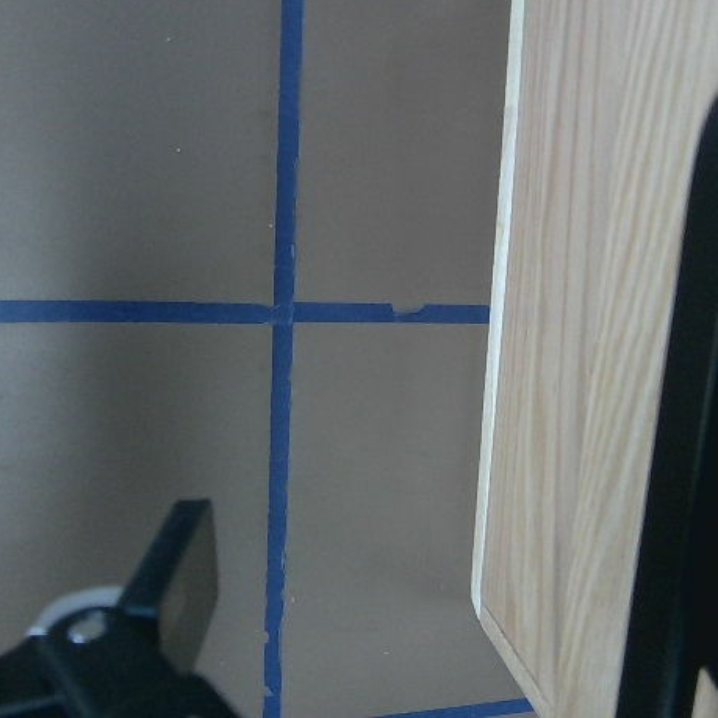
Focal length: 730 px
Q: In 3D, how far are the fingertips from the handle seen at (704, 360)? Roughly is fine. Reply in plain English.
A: The straight-line distance between the gripper tips and the handle seen at (704, 360) is 7 cm.
